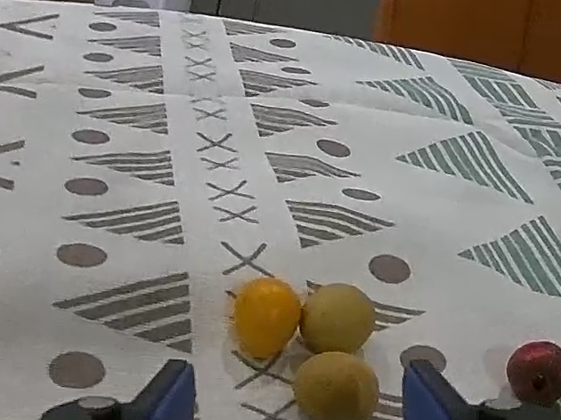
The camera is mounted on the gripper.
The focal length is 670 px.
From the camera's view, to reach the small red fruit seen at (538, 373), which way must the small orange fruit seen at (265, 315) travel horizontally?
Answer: right
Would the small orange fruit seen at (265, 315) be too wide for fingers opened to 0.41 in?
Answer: Yes.
